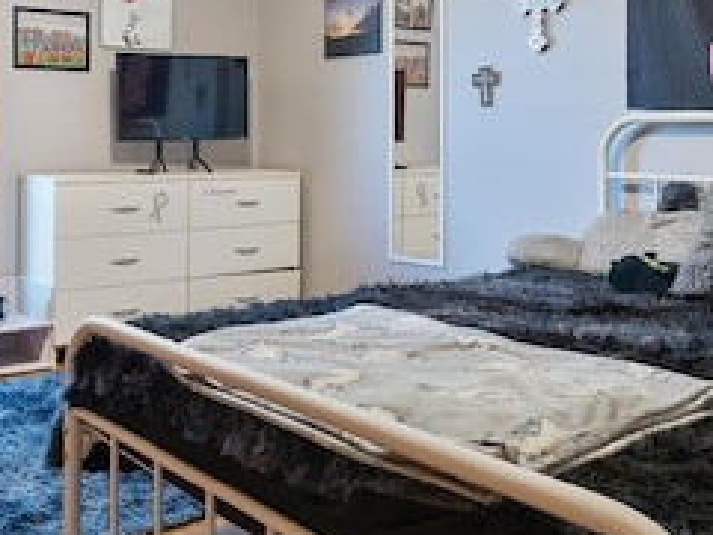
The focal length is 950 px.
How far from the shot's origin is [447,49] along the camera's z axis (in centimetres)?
404

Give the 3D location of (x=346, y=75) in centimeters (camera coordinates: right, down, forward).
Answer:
(-6, -93, 452)

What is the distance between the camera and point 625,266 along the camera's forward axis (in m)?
2.80

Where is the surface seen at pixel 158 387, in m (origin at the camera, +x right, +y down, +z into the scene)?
(-0.38, 0.22, 1.80)

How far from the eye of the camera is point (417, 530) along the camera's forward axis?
50.8 inches

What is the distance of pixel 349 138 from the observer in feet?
15.0

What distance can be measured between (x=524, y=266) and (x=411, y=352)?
149 cm

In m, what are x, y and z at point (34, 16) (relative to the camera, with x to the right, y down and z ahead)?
(-1.51, -1.17, 4.23)

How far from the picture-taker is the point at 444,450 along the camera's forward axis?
1.17 meters

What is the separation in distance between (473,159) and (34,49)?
2.08m

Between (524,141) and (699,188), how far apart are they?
0.80 metres

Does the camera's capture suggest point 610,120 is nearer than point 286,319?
No

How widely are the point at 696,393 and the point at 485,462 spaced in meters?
0.59

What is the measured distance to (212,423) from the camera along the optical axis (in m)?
1.64

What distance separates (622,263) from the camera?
281 cm

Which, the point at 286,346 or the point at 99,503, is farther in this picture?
the point at 99,503

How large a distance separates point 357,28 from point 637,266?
7.01ft

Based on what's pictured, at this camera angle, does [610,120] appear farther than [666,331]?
Yes

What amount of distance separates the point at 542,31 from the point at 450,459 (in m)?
2.82

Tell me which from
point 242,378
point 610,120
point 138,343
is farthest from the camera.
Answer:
point 610,120

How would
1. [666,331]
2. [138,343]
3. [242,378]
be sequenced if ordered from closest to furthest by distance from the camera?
[242,378] → [138,343] → [666,331]

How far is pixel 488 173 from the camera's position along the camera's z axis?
3937mm

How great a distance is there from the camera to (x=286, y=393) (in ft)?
4.68
